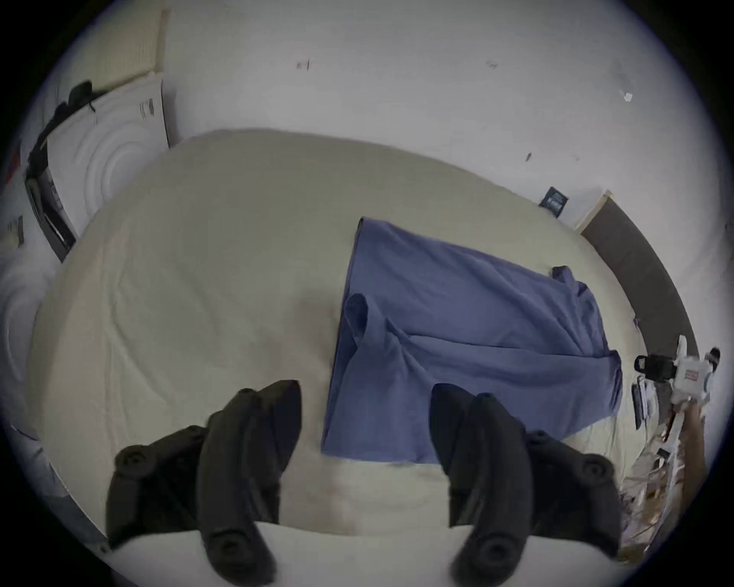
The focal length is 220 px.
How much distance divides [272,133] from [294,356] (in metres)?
0.778

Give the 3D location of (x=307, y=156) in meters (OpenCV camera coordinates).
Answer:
(-0.153, -0.356, 0.476)

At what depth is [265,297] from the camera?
233 millimetres

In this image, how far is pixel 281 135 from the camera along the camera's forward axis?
0.573 meters

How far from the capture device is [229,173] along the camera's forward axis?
374mm

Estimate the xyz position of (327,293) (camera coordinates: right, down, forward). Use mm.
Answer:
(-47, -2, 254)

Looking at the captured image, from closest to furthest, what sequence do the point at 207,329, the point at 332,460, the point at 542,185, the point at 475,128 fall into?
the point at 332,460
the point at 207,329
the point at 475,128
the point at 542,185

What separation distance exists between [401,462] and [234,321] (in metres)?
0.224

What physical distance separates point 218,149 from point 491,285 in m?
0.779

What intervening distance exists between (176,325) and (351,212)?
31.3cm

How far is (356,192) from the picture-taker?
40.0 cm

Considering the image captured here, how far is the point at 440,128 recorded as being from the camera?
64.8cm

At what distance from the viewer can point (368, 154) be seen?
1.862 ft

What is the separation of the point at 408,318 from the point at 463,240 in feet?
0.799

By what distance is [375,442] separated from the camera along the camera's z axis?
0.167m

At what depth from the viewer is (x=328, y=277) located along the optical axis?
0.268 metres

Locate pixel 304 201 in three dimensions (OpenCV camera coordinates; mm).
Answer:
(-110, -165, 351)

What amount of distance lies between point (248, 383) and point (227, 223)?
0.250 meters

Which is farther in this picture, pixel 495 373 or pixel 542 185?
pixel 542 185

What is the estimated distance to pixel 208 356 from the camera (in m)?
0.180

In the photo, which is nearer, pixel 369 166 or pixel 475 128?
pixel 369 166

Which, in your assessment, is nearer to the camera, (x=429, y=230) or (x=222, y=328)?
(x=222, y=328)

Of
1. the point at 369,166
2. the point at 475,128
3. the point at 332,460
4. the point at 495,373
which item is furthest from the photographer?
the point at 475,128
